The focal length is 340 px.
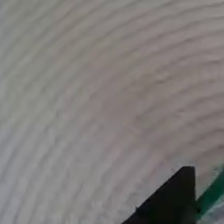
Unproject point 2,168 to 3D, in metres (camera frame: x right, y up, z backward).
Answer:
(-0.036, -0.020, -0.129)

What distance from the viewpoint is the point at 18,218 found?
0.403ft

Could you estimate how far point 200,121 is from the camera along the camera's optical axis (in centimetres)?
10.8

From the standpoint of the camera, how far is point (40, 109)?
129mm

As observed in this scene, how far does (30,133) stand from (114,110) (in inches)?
1.24

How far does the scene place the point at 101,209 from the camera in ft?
0.37

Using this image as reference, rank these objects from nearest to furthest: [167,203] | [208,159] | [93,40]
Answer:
[167,203], [208,159], [93,40]

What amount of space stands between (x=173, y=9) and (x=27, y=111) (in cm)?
6.3

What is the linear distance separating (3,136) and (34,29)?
1.58 inches

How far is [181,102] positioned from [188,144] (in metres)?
0.01

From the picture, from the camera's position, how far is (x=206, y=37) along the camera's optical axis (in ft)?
0.37

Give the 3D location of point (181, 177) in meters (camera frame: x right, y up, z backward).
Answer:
(0.018, -0.017, -0.089)

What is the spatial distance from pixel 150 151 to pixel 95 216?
0.090 feet

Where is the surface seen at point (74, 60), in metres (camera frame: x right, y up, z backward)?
(-0.012, 0.018, -0.128)

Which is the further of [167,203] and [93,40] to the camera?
[93,40]

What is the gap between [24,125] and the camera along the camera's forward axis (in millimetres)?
130

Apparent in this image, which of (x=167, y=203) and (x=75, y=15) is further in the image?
(x=75, y=15)

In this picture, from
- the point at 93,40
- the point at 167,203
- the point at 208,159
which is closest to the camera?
the point at 167,203

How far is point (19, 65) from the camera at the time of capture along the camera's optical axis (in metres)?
0.14

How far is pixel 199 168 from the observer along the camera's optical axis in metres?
0.11

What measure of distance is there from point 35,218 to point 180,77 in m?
0.07

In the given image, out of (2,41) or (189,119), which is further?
(2,41)

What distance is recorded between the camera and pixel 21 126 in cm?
13.0
